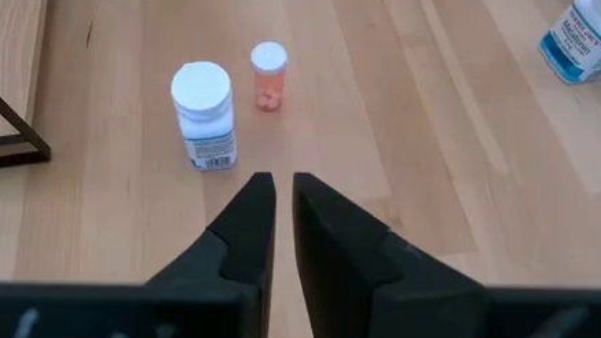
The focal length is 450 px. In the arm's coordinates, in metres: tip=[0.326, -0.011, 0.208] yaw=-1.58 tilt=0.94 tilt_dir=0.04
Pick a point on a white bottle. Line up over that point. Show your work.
White bottle: pixel (205, 116)
Going straight down, the gripper lands at: (277, 329)
Error right in the image ~ -0.041 m
Error up in the image ~ 0.114 m
Image right, in the arm's axes = (cos(yaw), sin(yaw)) = (cos(-1.58), sin(-1.58)) = (-0.009, -1.000)
Image up, in the arm's axes = (-sin(yaw), cos(yaw)) = (1.000, -0.009)
Move = error right * image right + error up * image up = -0.041 * (-0.009, -1.000) + 0.114 * (1.000, -0.009) = (0.114, 0.040) m
Target = tip + move = (0.326, -0.011) + (0.114, 0.040) = (0.440, 0.029) m
Length of the move = sqrt(0.114**2 + 0.040**2) = 0.121 m
Already lined up (within 0.02 m)? 0.121 >= 0.02, so no
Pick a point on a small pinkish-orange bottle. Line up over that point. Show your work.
Small pinkish-orange bottle: pixel (268, 77)
Going straight down, the gripper lands at: (277, 329)
Error right in the image ~ 0.001 m
Error up in the image ~ 0.163 m
Image right, in the arm's axes = (cos(yaw), sin(yaw)) = (cos(-1.58), sin(-1.58)) = (-0.009, -1.000)
Image up, in the arm's axes = (-sin(yaw), cos(yaw)) = (1.000, -0.009)
Move = error right * image right + error up * image up = 0.001 * (-0.009, -1.000) + 0.163 * (1.000, -0.009) = (0.163, -0.002) m
Target = tip + move = (0.326, -0.011) + (0.163, -0.002) = (0.489, -0.013) m
Length of the move = sqrt(0.163**2 + (-0.002)**2) = 0.163 m
Already lined up (within 0.02 m)? 0.163 >= 0.02, so no
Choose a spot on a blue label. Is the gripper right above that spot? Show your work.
Blue label: pixel (600, 26)
Going straight down, the gripper lands at: (277, 329)
Error right in the image ~ 0.251 m
Error up in the image ~ 0.194 m
Image right, in the arm's axes = (cos(yaw), sin(yaw)) = (cos(-1.58), sin(-1.58)) = (-0.009, -1.000)
Image up, in the arm's axes = (-sin(yaw), cos(yaw)) = (1.000, -0.009)
Move = error right * image right + error up * image up = 0.251 * (-0.009, -1.000) + 0.194 * (1.000, -0.009) = (0.192, -0.253) m
Target = tip + move = (0.326, -0.011) + (0.192, -0.253) = (0.518, -0.264) m
Length of the move = sqrt(0.192**2 + (-0.253)**2) = 0.318 m
Lined up (within 0.02 m)? 0.318 >= 0.02, so no
